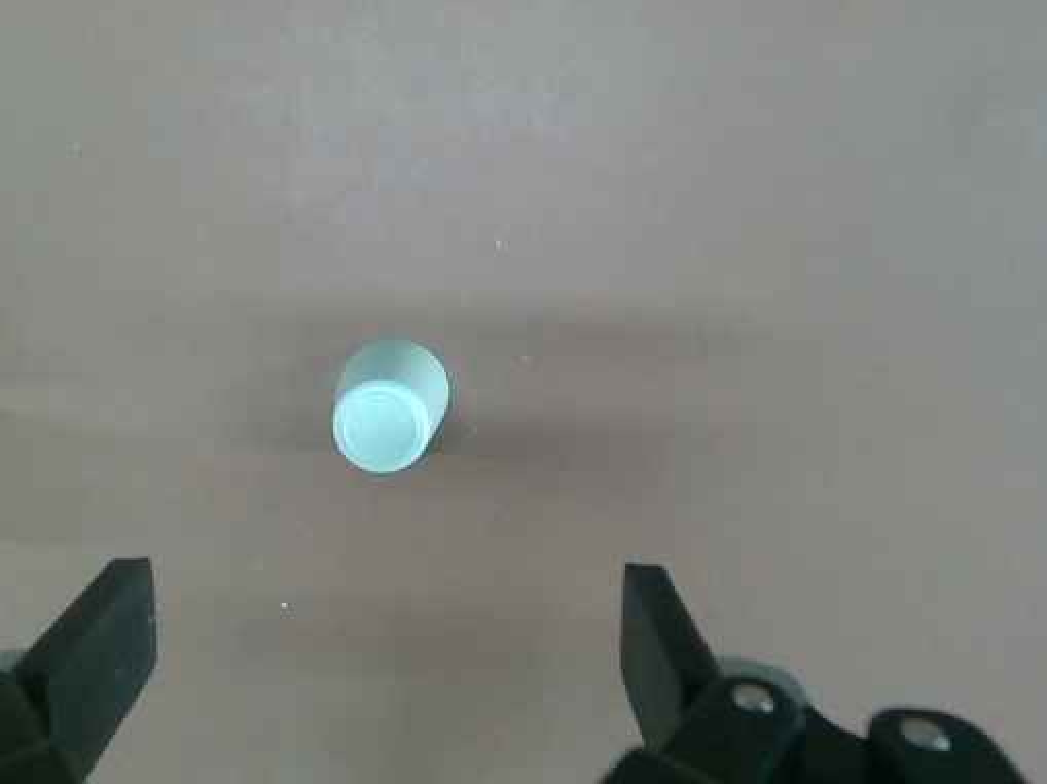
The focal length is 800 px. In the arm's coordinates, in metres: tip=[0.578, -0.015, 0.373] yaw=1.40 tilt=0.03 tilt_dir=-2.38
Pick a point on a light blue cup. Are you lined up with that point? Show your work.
Light blue cup: at (391, 398)
Going straight down, the gripper lands at: (443, 327)
Offset right in the image ~ -0.027 m
Offset up in the image ~ -0.026 m
Image right, in the arm's axes = (cos(yaw), sin(yaw)) = (cos(1.40), sin(1.40)) = (0.170, 0.985)
Image up, in the arm's axes = (-sin(yaw), cos(yaw)) = (-0.985, 0.170)
Move = offset right * image right + offset up * image up = -0.027 * (0.170, 0.985) + (-0.026) * (-0.985, 0.170) = (0.021, -0.031) m
New position = tip + move = (0.578, -0.015) + (0.021, -0.031) = (0.599, -0.046) m
Distance to move = sqrt(0.021**2 + (-0.031)**2) = 0.037 m
Lined up (within 0.02 m)? 0.037 >= 0.02, so no
